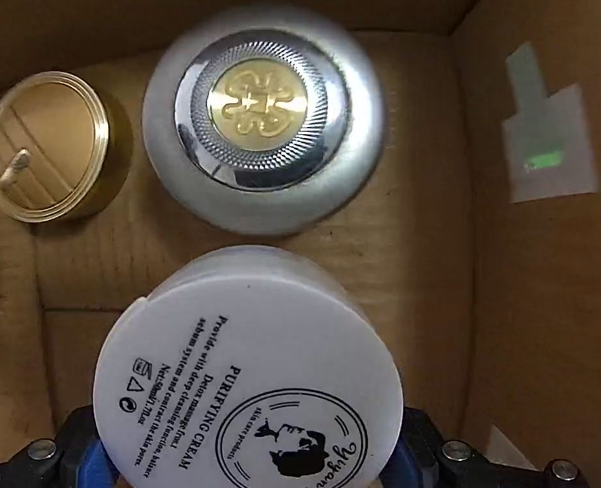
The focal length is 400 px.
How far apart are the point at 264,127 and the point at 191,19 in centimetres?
7.2

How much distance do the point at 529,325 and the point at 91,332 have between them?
6.83 inches

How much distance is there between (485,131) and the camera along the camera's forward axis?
0.441 feet

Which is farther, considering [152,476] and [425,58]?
[425,58]

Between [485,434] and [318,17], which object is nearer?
[318,17]

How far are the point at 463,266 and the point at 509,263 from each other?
0.024 m

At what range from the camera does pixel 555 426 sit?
93 millimetres

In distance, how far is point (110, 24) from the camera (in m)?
0.120

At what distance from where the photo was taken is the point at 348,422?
0.259 feet

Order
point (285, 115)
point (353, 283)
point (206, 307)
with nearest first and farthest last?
1. point (206, 307)
2. point (285, 115)
3. point (353, 283)

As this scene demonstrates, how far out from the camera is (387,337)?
0.151 metres

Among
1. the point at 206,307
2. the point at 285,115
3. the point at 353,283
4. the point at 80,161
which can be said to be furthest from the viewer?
the point at 353,283

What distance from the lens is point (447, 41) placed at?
0.472 feet

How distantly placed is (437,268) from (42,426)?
203 mm

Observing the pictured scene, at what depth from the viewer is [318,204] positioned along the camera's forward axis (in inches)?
4.02

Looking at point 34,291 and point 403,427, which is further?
point 34,291

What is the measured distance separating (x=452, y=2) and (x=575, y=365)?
127 mm

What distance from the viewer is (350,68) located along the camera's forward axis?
3.79 inches

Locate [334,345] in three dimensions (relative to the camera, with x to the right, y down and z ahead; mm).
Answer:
(7, 20, 78)

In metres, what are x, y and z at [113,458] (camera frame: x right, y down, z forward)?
(-0.043, 0.051, 0.075)

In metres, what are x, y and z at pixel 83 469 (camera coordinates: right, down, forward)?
(-0.045, 0.048, 0.065)

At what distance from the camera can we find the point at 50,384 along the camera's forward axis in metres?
0.155

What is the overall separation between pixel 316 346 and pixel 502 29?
0.121m
